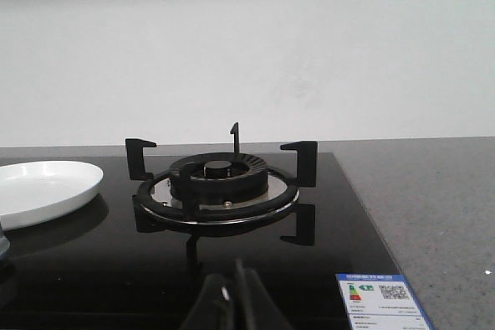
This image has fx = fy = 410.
| forward gap from fingertips along the approach axis to the plate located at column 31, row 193 | 349 millimetres. |
| left/right shift for the plate | Left: 230 millimetres. |
